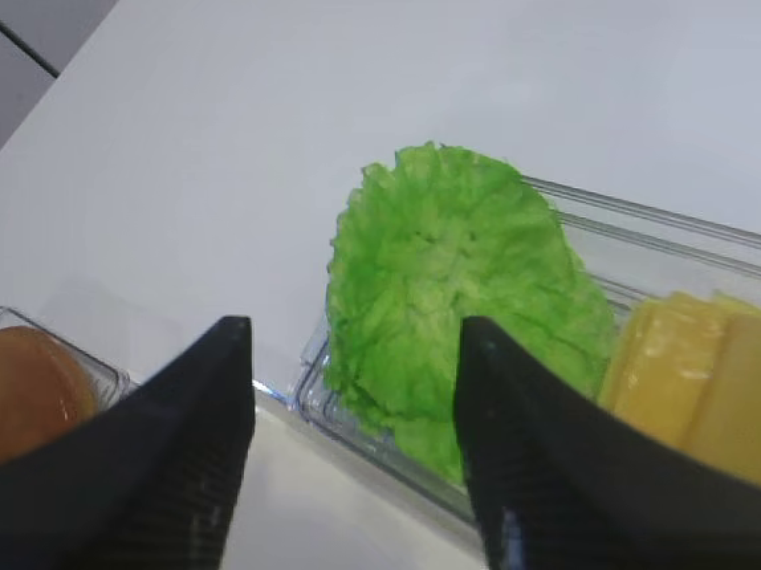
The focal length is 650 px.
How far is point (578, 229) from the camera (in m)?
0.295
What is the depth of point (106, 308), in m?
0.450
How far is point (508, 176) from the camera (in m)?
0.276
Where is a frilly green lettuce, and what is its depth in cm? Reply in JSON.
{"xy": [458, 279], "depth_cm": 28.4}
